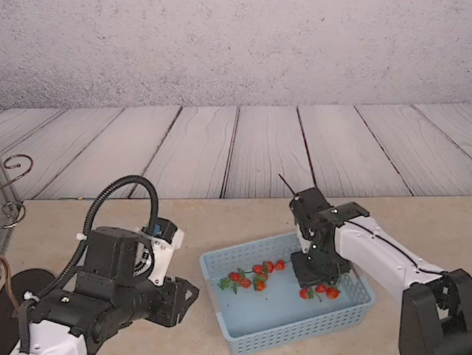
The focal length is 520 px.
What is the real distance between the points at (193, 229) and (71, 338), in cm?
66.7
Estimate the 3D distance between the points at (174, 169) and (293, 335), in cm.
48.2
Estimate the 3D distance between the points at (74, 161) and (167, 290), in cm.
59.1
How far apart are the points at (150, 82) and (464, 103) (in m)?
0.653
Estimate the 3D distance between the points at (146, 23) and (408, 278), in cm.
65.5
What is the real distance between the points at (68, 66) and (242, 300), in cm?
57.6
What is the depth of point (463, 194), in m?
1.261
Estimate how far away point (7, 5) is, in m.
0.918
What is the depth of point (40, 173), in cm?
121.1
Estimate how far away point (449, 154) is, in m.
1.176
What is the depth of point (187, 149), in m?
1.159
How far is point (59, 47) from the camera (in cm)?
97.7
